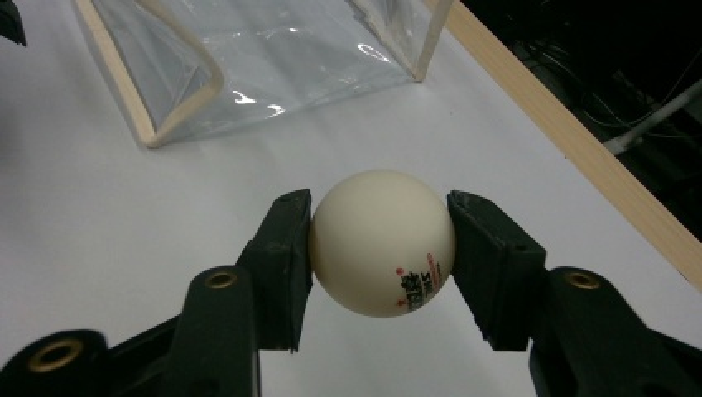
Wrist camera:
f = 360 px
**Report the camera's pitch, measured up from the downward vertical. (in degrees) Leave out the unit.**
34

